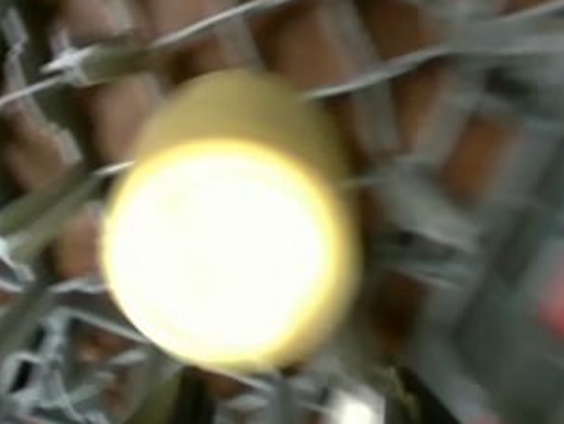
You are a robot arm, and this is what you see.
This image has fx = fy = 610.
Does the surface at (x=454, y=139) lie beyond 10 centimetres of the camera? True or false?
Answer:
true
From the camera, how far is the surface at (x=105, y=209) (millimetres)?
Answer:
234 millimetres, roughly.
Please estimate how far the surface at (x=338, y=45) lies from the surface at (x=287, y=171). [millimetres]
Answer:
105 millimetres
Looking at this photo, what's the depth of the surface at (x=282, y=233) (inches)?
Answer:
The depth is 5.2 inches.
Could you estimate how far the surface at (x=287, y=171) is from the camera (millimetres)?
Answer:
Approximately 131 millimetres.
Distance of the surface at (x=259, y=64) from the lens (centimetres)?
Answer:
22.2 centimetres.
